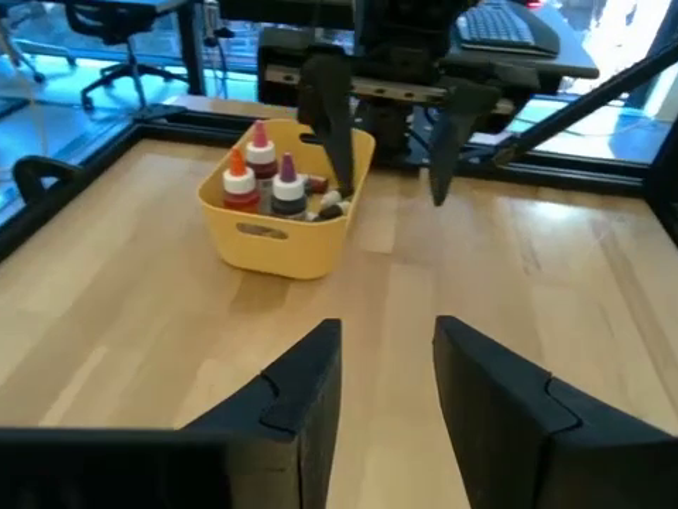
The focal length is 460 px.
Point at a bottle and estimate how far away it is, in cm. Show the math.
Pixel: (239, 181)
Opposite edges: (241, 156), (241, 211)
Size in pixels = 211 - 156 = 55 px
True size ≈ 4.9 cm
Depth = focal length * true size / size in pixels = 460 * 4.9 / 55 = 41.0 cm
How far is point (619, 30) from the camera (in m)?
2.771
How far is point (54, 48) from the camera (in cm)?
314.8
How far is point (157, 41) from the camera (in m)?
2.956
